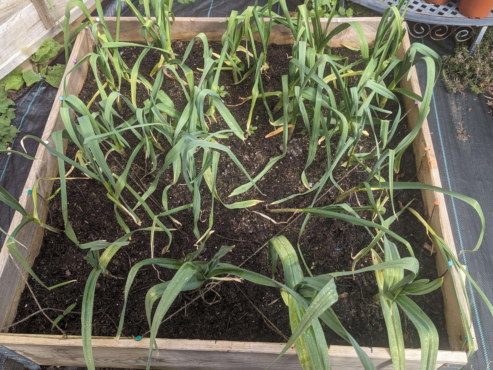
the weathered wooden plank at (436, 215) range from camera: 111.0 centimetres
